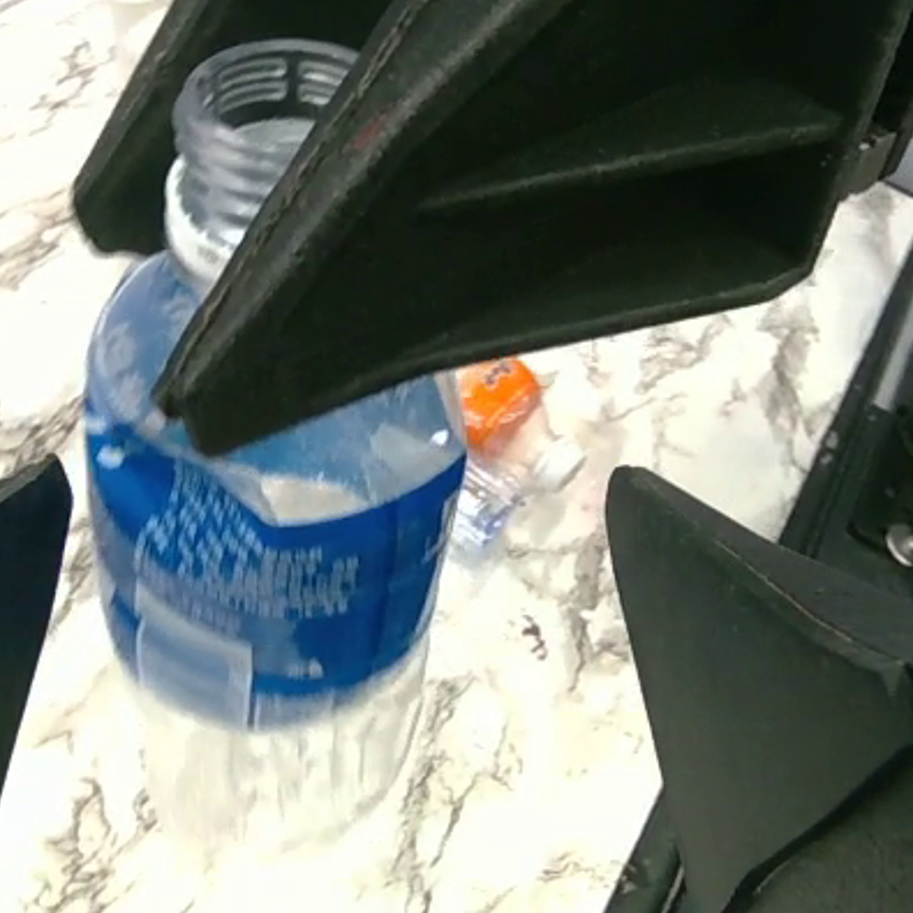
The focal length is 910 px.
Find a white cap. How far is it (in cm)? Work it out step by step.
Pixel: (562, 458)
Opposite edges: (538, 484), (577, 445)
Span in the image = √((577 − 538)² + (484 − 445)²) = 55 px
Real span ≈ 3.1 cm
Depth = focal length × real span / span in the image = 910 × 3.1 / 55 = 51.3 cm
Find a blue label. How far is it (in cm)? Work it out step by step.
Pixel: (248, 620)
Opposite edges: (99, 554), (431, 603)
Span in the image = √((431 − 99)² + (603 − 554)²) = 336 px
Real span ≈ 5.5 cm
Depth = focal length × real span / span in the image = 910 × 5.5 / 336 = 14.9 cm
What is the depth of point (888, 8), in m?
0.089
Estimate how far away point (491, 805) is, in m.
0.436
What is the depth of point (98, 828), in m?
0.410
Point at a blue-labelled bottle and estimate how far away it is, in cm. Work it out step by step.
Pixel: (269, 569)
Opposite edges: (90, 458), (461, 433)
Span in the image = √((461 − 90)² + (458 − 433)²) = 372 px
Real span ≈ 5.5 cm
Depth = focal length × real span / span in the image = 910 × 5.5 / 372 = 13.5 cm
